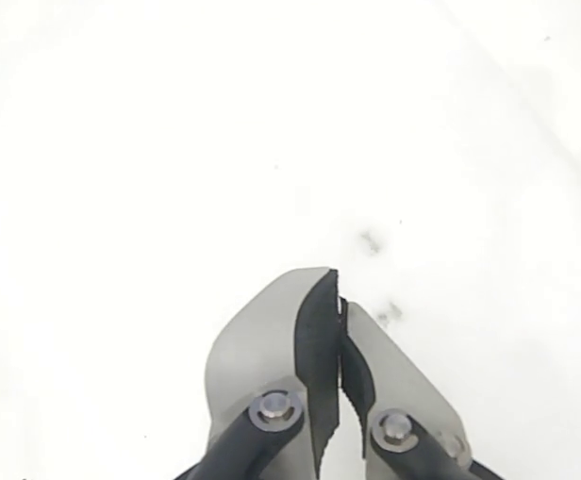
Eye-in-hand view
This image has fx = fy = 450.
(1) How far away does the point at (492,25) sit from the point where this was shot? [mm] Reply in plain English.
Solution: The camera sees the point at (492,25) at a depth of 191 mm.
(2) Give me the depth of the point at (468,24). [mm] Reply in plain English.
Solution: The point at (468,24) has a depth from the camera of 193 mm.
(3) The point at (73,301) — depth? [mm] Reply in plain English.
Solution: The point at (73,301) sits 210 mm from the camera.
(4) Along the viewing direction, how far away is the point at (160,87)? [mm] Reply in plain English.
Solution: Seen from the camera, the point at (160,87) lies at a depth of 213 mm.
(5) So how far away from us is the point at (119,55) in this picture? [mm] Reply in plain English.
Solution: From where the picture was taken, the point at (119,55) is about 218 mm away.
